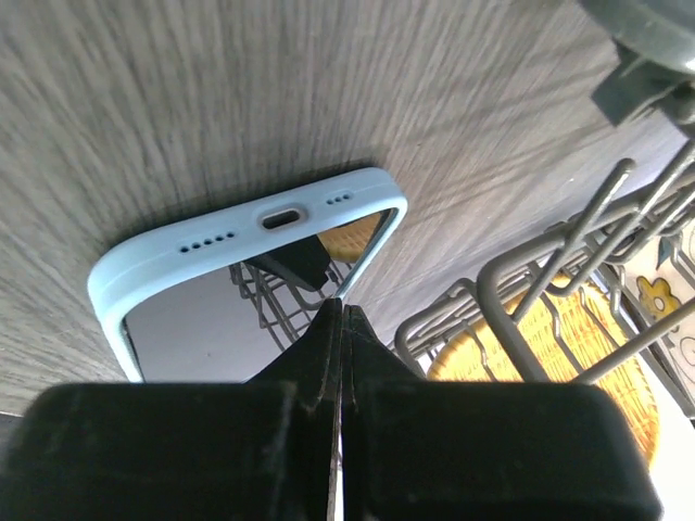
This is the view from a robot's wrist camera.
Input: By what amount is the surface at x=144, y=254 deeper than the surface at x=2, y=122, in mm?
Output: 25 millimetres
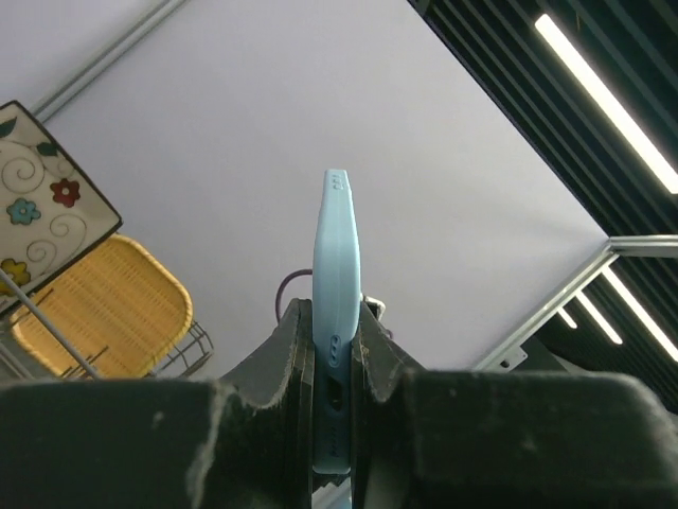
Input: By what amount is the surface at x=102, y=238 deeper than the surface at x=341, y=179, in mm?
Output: 419 millimetres
